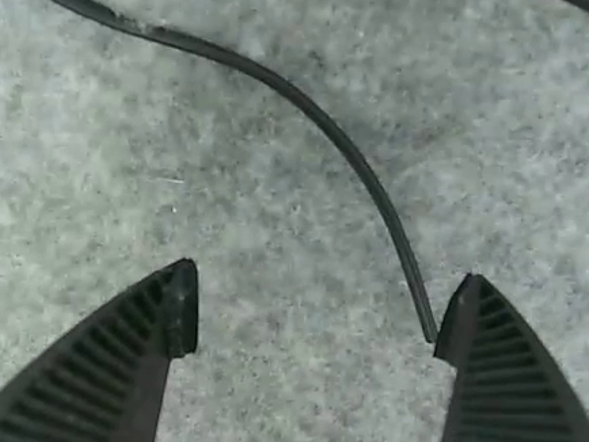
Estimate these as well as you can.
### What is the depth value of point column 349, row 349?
6 inches.

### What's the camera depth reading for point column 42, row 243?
6 inches.

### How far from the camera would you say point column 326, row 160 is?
6 inches.

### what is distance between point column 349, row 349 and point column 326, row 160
2 inches.

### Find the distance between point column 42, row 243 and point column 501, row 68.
4 inches.

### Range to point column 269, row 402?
6 inches.

